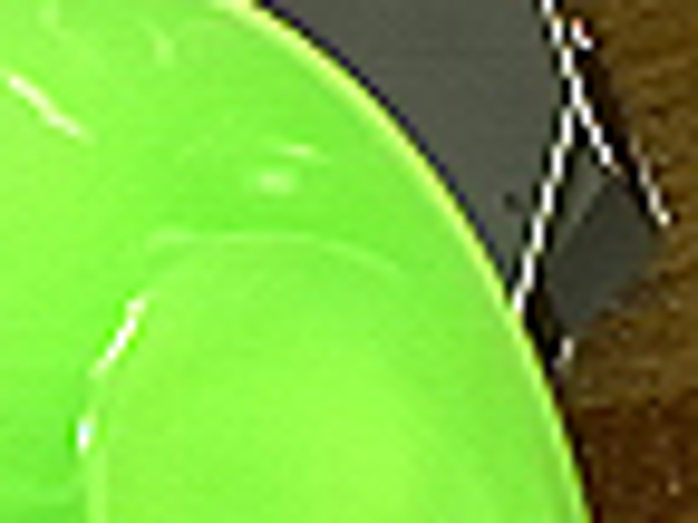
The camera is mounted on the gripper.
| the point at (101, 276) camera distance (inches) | 7.3 |
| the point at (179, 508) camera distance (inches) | 7.0 |
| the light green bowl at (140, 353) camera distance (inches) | 7.3 |
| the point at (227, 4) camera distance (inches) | 5.5 |
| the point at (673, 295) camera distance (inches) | 25.9 |
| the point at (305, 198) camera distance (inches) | 6.5 |
